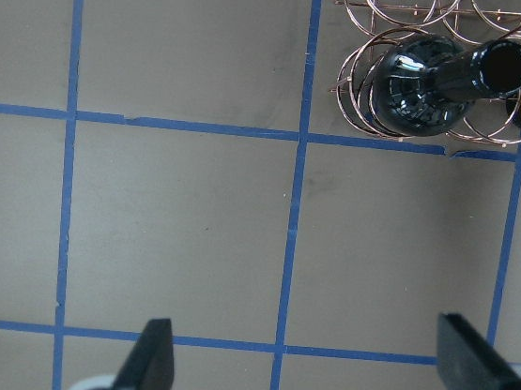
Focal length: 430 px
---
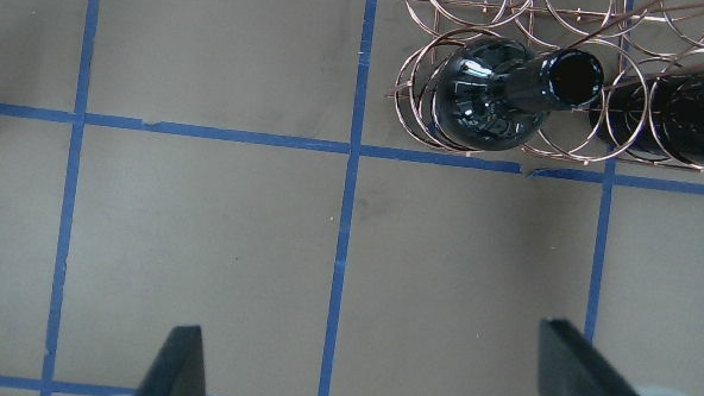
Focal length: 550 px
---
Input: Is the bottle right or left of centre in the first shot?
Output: right
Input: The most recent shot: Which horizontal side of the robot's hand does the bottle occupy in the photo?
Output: right
